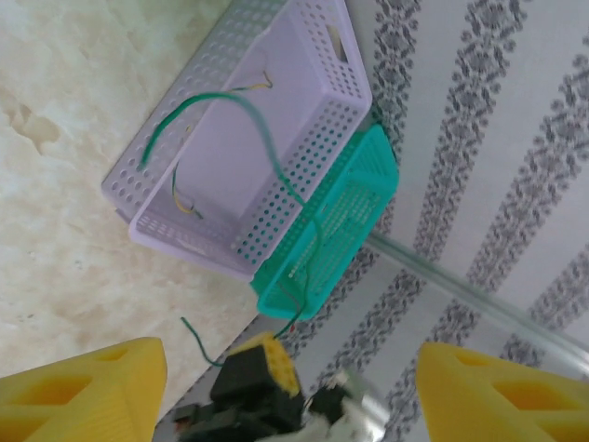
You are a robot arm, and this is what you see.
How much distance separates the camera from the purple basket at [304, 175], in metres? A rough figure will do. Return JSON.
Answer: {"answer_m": 0.57}
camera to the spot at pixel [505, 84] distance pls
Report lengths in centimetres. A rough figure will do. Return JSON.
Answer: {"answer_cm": 50}
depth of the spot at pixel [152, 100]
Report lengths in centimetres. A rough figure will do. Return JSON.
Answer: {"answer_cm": 38}
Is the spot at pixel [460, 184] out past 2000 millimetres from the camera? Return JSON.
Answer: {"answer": false}
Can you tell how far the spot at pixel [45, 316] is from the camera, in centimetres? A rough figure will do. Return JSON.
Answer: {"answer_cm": 40}
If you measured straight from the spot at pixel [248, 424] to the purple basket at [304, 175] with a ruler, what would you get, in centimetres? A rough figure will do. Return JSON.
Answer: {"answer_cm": 40}
